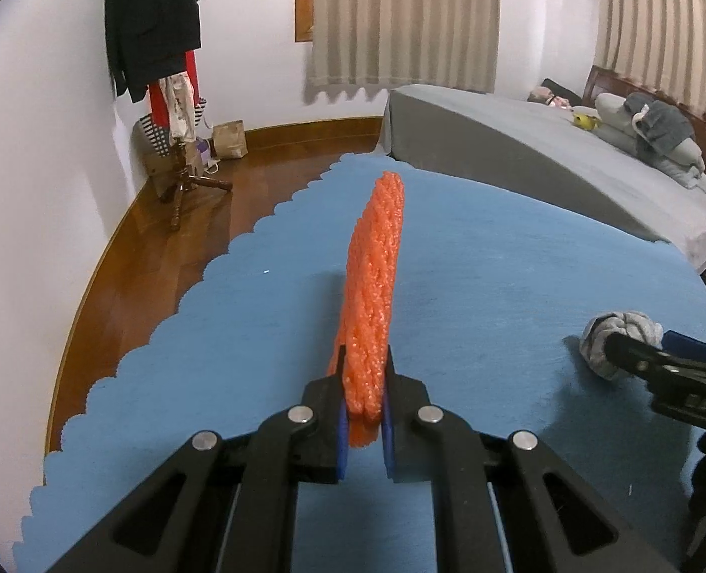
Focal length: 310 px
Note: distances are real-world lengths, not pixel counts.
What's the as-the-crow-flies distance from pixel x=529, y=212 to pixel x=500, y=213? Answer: approximately 1.7 in
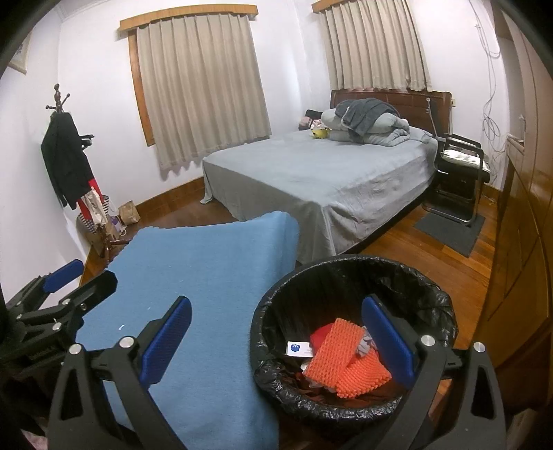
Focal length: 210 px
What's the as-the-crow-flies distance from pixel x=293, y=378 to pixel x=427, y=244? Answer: approximately 51.2 in
